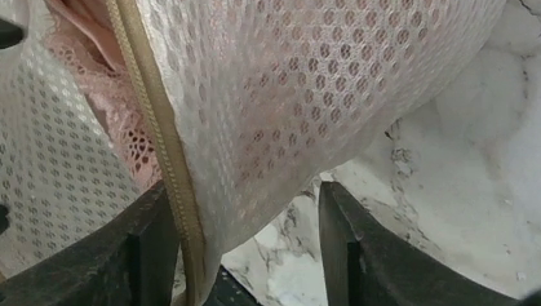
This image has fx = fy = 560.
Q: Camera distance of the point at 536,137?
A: 0.196 metres.
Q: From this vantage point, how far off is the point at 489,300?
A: 0.072 metres.
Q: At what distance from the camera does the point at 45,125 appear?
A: 0.214 metres.
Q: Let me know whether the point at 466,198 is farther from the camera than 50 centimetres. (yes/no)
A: No.
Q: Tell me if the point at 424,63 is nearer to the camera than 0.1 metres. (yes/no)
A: No.
